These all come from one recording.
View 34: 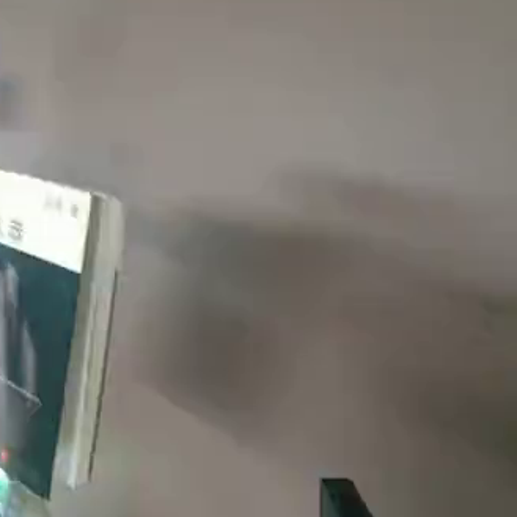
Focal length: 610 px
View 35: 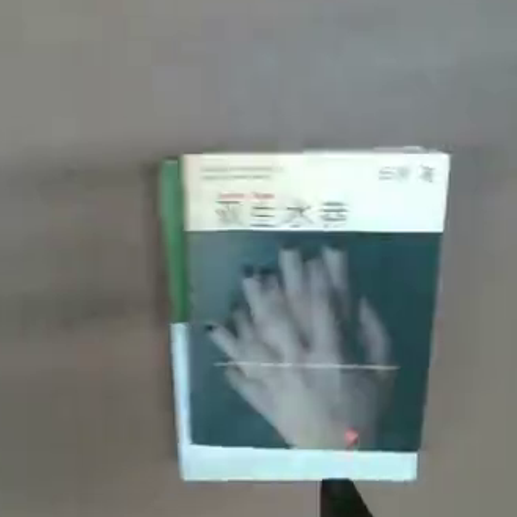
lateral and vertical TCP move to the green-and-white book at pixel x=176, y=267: 0.5 centimetres right / 2.4 centimetres up
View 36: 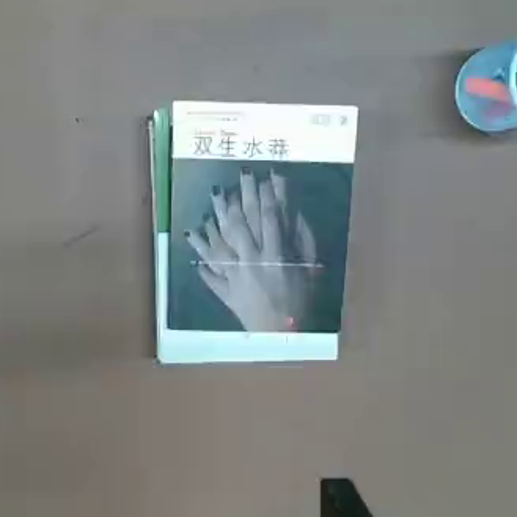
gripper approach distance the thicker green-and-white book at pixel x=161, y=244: 42.4 centimetres
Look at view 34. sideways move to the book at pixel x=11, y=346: 11.2 centimetres left
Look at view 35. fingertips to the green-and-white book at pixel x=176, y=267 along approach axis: 27.7 centimetres
